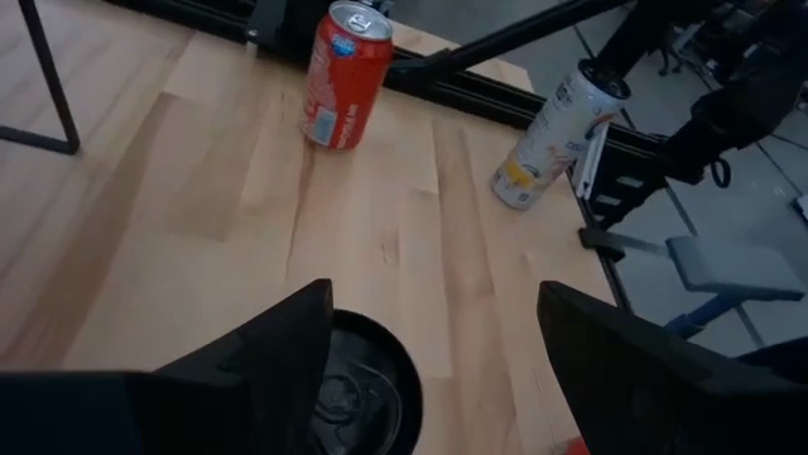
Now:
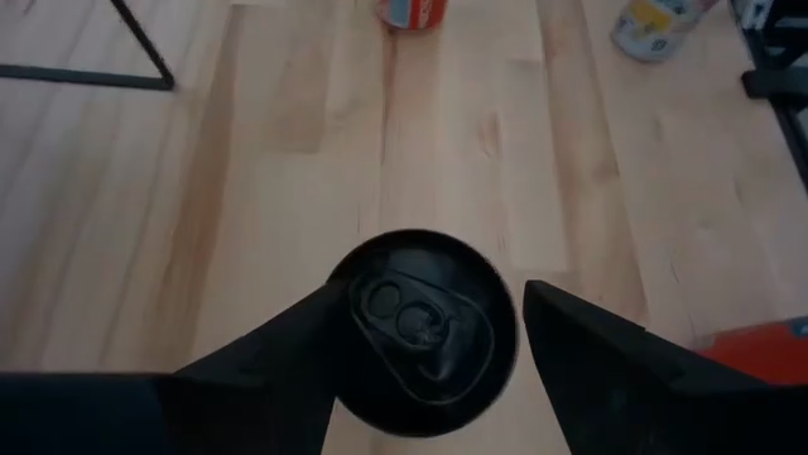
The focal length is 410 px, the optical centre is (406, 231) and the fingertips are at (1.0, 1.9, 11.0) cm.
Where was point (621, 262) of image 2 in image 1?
[496, 372]
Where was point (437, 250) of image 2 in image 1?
[352, 332]
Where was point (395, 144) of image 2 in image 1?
[303, 244]
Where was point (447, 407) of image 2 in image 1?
out of view
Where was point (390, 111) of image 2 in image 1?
[301, 215]
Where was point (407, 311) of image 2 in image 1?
[328, 381]
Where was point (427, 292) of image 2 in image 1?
[350, 362]
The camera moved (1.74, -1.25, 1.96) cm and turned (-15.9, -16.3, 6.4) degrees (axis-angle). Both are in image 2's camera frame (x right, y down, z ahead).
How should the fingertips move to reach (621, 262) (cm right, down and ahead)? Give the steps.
Match in image 1: (496, 372)
Lens distortion: small
With the camera's turn undone = (496, 372) rotated by (15.9, 16.3, -6.4) degrees = (632, 243)
Disparity in y = 243 - 262 = -19 px
Pixels from centre = 243 - 231 = 12 px
Depth = (focal length * move down - pixels from centre * move ahead) / disparity = (410 * (-1.25) - 12 * 1.96) / (-19) = (-512.5 - 23.52) / (-19) = -536.02 / (-19) = 28.2 cm
Right of the camera = (x - centre x) * depth / focal length = (621 - 406) * 28.2 / 410 = 14.8 cm
Down from the camera = (y - centre y) * depth / focal length = (262 - 231) * 28.2 / 410 = 2.1 cm
From the fingertips = (right, down, depth) - fingertips = (14.8, 2.1, 28.2) - (1.0, 1.9, 11.0) = (13.8, 0.2, 17.2) cm
Would the fingertips close on that exact spot? no
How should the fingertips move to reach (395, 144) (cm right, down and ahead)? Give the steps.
Match in image 1: (303, 244)
Lens distortion: small
With the camera's turn undone = (303, 244) rotated by (15.9, 16.3, -6.4) degrees = (417, 134)
Disparity in x = 417 - 395 = 22 px
Pixels from centre = 417 - 406 = 11 px
Depth = (focal length * move right - pixels from centre * move ahead) / disparity = (410 * 1.74 - 11 * 1.96) / 22 = (713.4 - 21.56) / 22 = 691.84 / 22 = 31.4 cm
Right of the camera = (x - centre x) * depth / focal length = (395 - 406) * 31.4 / 410 = -0.8 cm
Down from the camera = (y - centre y) * depth / focal length = (144 - 231) * 31.4 / 410 = -6.7 cm
From the fingertips = (right, down, depth) - fingertips = (-0.8, -6.7, 31.4) - (1.0, 1.9, 11.0) = (-1.8, -8.6, 20.4) cm
Would the fingertips close on that exact spot? no
